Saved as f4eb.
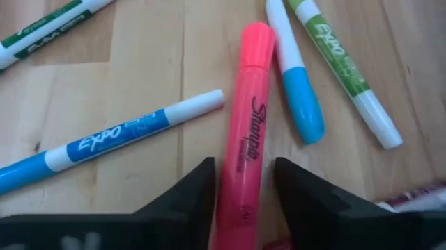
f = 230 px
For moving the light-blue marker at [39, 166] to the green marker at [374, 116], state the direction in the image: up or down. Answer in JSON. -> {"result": "up"}
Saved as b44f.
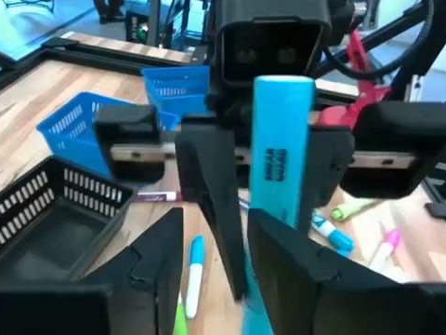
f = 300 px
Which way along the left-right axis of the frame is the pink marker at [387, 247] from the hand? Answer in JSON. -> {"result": "right"}
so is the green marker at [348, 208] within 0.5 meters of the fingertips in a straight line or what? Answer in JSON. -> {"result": true}
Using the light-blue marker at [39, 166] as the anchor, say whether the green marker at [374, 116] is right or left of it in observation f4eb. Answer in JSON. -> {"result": "right"}
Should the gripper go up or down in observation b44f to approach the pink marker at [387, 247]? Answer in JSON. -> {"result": "down"}
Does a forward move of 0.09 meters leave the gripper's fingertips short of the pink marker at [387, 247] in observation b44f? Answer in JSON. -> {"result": true}
